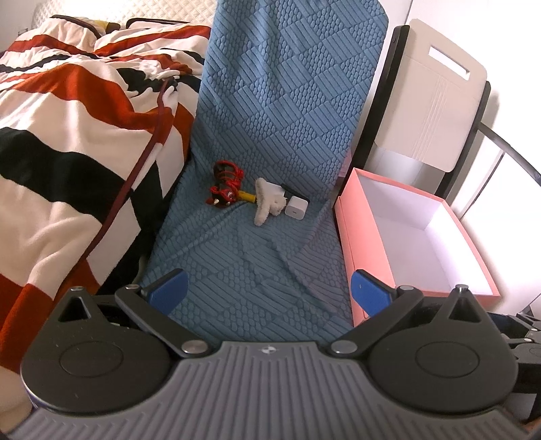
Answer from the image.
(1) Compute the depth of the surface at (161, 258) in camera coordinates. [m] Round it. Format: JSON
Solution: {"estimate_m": 0.41}
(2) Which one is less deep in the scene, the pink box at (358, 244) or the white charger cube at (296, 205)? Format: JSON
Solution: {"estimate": "pink box"}
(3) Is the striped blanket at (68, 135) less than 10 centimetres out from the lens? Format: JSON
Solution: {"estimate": false}
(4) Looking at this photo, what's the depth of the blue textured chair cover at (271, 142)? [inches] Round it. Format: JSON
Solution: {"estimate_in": 23}
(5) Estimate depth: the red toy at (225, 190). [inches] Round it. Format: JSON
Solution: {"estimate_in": 21}
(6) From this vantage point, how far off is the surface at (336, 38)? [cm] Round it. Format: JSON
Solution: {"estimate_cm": 44}
